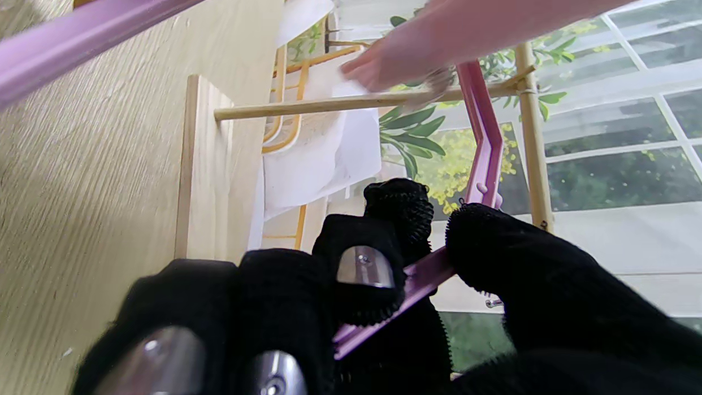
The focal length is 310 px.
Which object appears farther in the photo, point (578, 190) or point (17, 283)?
point (578, 190)

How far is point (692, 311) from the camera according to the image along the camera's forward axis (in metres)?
0.367

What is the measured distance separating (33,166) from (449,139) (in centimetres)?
51.5

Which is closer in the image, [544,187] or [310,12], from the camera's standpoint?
[544,187]

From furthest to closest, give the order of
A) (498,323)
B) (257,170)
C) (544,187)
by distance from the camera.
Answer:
1. (257,170)
2. (498,323)
3. (544,187)

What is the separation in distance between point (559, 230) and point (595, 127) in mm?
182

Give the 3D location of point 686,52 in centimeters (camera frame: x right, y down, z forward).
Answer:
(51.3, -22.1, 47.7)

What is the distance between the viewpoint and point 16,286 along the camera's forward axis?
0.606 ft

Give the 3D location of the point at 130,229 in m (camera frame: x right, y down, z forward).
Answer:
(-0.198, 0.029, 0.270)

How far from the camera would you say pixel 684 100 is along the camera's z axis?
1.500 ft

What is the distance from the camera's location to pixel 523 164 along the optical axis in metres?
0.485

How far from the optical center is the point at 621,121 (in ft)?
1.567

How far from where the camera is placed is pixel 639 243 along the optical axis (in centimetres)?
40.7

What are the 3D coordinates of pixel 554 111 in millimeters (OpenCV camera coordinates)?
(334, -141, 516)

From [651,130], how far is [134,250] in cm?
67.7

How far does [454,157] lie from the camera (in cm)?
52.4

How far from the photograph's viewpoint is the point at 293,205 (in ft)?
1.778

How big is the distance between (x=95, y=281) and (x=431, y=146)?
1.573ft

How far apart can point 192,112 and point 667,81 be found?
2.214ft

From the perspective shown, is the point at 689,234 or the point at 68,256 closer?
the point at 68,256

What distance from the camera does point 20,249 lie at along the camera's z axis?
0.616ft

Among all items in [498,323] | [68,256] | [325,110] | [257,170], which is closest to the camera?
[68,256]

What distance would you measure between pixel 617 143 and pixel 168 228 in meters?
0.615
